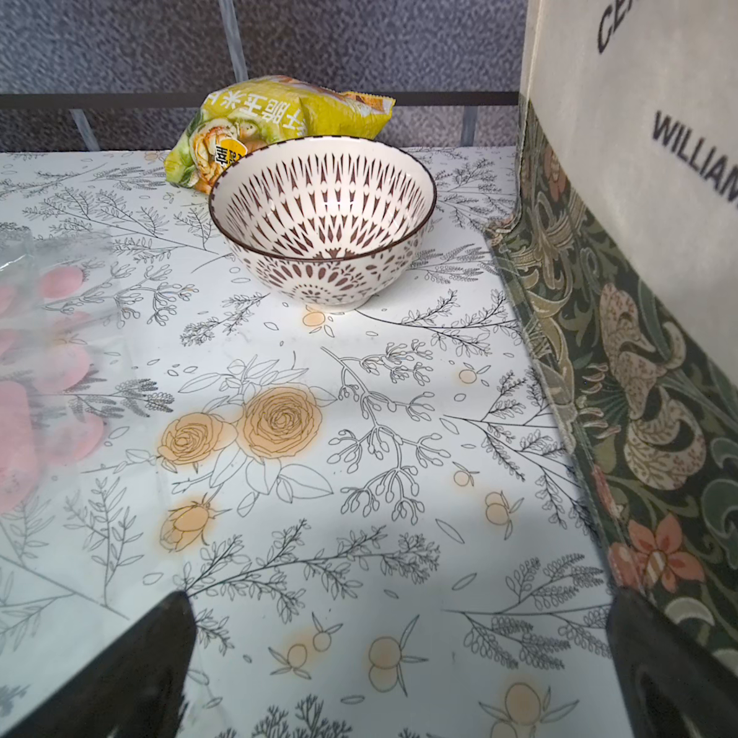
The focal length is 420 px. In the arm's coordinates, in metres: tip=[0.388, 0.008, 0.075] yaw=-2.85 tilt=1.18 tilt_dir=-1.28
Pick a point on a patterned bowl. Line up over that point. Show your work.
Patterned bowl: pixel (323, 207)
Spot straight below the gripper: (398, 664)
Error right in the image ≈ -0.050 m
Error up in the image ≈ 0.224 m
Image right, in the arm's axes = (cos(yaw), sin(yaw)) = (cos(-2.85), sin(-2.85)) = (-0.958, -0.287)
Image up, in the arm's axes = (-sin(yaw), cos(yaw)) = (0.287, -0.958)
Move = error right × image right + error up × image up = -0.050 × (-0.958, -0.287) + 0.224 × (0.287, -0.958) = (0.112, -0.200) m
Target = tip + move = (0.388, 0.008) + (0.112, -0.200) = (0.500, -0.192) m
Distance to move = √(0.112² + (-0.200)²) = 0.229 m
Lined up before moving (within 0.02 m)? 0.229 ≥ 0.02, so no
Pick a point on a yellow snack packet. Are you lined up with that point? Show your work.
Yellow snack packet: pixel (261, 112)
Spot straight below the gripper: (398, 664)
Error right in the image ≈ -0.099 m
Error up in the image ≈ 0.293 m
Image right, in the arm's axes = (cos(yaw), sin(yaw)) = (cos(-2.85), sin(-2.85)) = (-0.958, -0.287)
Image up, in the arm's axes = (-sin(yaw), cos(yaw)) = (0.287, -0.958)
Move = error right × image right + error up × image up = -0.099 × (-0.958, -0.287) + 0.293 × (0.287, -0.958) = (0.179, -0.252) m
Target = tip + move = (0.388, 0.008) + (0.179, -0.252) = (0.567, -0.244) m
Distance to move = √(0.179² + (-0.252)²) = 0.309 m
Lined up (within 0.02 m)? 0.309 ≥ 0.02, so no
